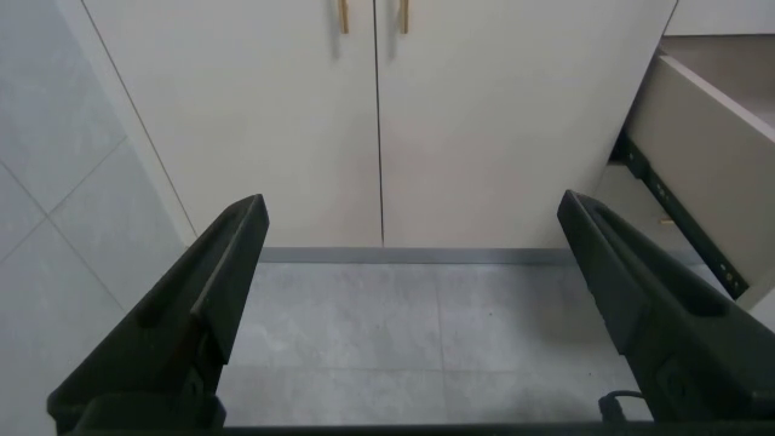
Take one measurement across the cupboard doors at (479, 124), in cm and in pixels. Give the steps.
Actual size: about 41.3 cm
Opposite edges: (380, 124), (621, 124)
Size in pixels = 621 - 380 = 241 px
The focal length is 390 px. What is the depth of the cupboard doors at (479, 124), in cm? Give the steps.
Distance from the camera = focal length * actual size / size in pixels = 390 * 41.3 / 241 = 66.8 cm
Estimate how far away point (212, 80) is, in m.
0.626
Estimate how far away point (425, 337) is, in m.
0.856
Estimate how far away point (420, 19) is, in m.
0.559
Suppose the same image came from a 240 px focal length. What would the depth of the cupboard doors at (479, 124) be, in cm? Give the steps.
Distance from the camera = focal length * actual size / size in pixels = 240 * 41.3 / 241 = 41.1 cm
